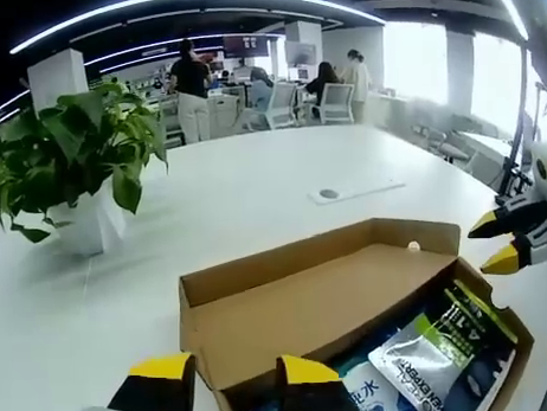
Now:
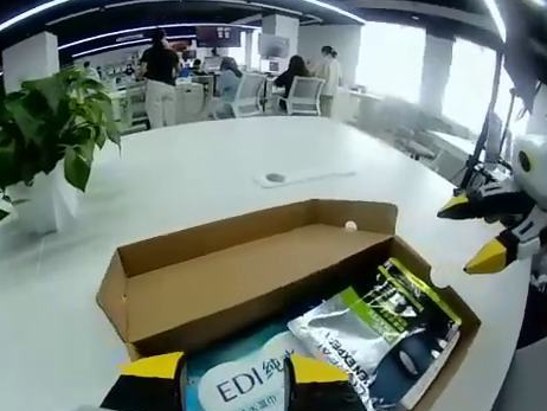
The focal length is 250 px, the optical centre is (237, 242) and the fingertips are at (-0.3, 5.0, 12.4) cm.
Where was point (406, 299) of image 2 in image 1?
[471, 321]
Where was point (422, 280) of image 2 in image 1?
[483, 301]
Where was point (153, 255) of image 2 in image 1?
[219, 283]
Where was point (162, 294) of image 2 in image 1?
[235, 327]
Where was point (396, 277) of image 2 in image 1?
[461, 300]
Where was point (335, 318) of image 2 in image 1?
[411, 346]
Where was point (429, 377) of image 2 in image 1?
[490, 397]
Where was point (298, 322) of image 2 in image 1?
[378, 353]
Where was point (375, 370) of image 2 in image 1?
[447, 395]
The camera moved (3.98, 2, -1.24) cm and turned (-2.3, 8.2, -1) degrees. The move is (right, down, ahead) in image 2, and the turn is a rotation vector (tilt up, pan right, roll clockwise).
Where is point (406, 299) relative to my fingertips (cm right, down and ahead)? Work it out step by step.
Same point in image 1: (471, 321)
Lens distortion: too large to triangulate
Depth ≈ 21.1 cm
Right of the camera ≈ 17.6 cm
Down from the camera ≈ 5.9 cm
Offset = (right, down, depth) − fingertips = (17.6, 5.9, 21.1) − (-0.3, 5.0, 12.4) = (17.9, 0.9, 8.7) cm
Between the fingers? no
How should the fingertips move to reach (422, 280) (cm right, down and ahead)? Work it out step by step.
Same point in image 1: (483, 301)
Lens distortion: too large to triangulate
Depth ≈ 21.9 cm
Right of the camera ≈ 20.5 cm
Down from the camera ≈ 4.2 cm
Offset = (right, down, depth) − fingertips = (20.5, 4.2, 21.9) − (-0.3, 5.0, 12.4) = (20.8, -0.8, 9.5) cm
Between the fingers? no
